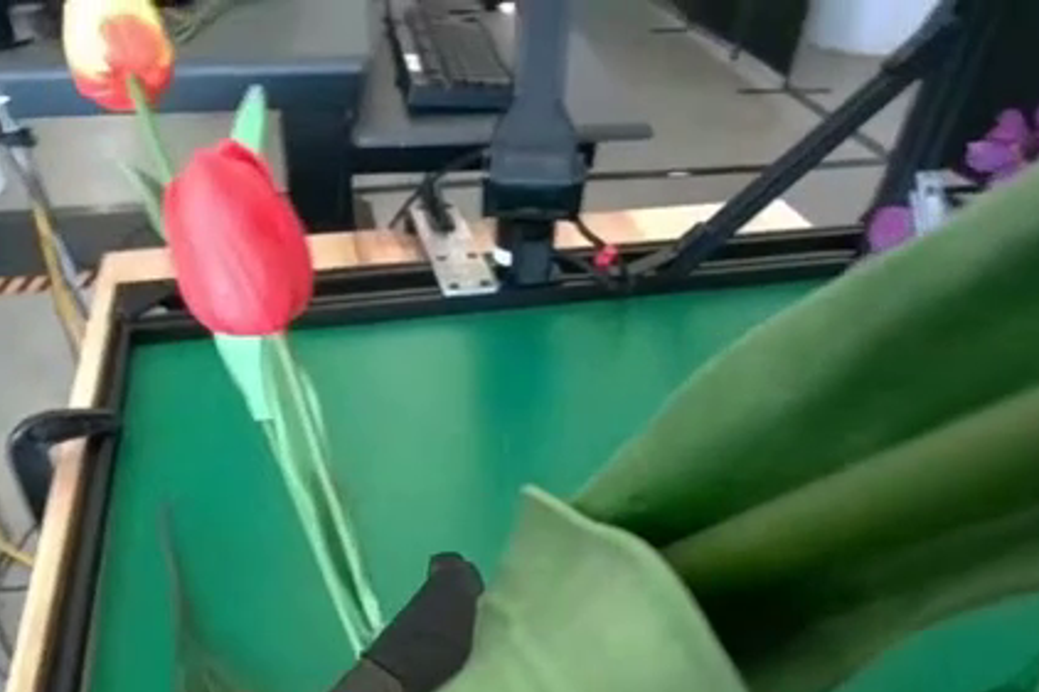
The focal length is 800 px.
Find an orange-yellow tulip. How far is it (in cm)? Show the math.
Pixel: (119, 48)
Edges: (67, 55), (173, 55)
Size in pixels = 173 - 67 = 106 px
Real size ≈ 3.4 cm
Distance = focal length · real size / size in pixels = 800 · 3.4 / 106 = 25.7 cm
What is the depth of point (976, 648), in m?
0.466
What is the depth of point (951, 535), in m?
0.073
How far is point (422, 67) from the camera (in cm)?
97.6
